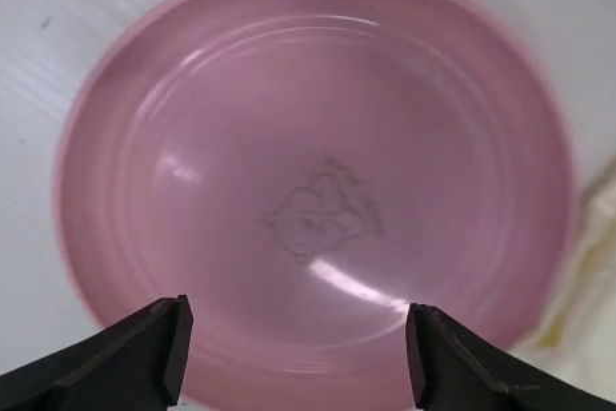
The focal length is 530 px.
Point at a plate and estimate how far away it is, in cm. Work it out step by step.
Pixel: (316, 184)
Edge pixels: (100, 320), (524, 57)
Apparent size = √((524 − 100)² + (320 − 57)²) = 499 px
Physical size ≈ 21.0 cm
Distance = focal length × physical size ÷ apparent size = 530 × 21.0 ÷ 499 = 22.3 cm
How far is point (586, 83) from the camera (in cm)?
20.1
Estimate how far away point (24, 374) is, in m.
0.092
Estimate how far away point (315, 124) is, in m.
0.206
